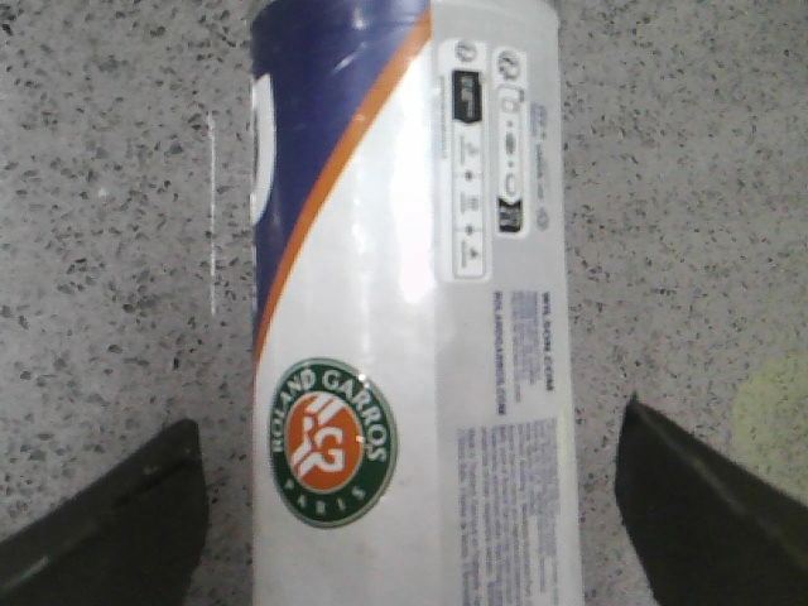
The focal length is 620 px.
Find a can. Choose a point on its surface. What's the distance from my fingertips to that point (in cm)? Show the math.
Where the fingertips would meet: pixel (415, 459), depth: about 11.7 cm
Can: pixel (417, 482), depth: about 10.4 cm
Ahead = object depth - fingertip depth = 10.4 - 11.7 = -1.3 cm
Right of the fingertips: about 0.0 cm
Down from the fingertips: about 0.0 cm
Straight-line distance = sqrt(ahead^2 + right^2 + down^2) = sqrt((-1.3)^2 + 0.0^2 + 0.0^2) = 1.3 cm
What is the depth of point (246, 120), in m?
0.17
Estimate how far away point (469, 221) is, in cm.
11.1
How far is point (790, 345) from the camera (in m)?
0.25
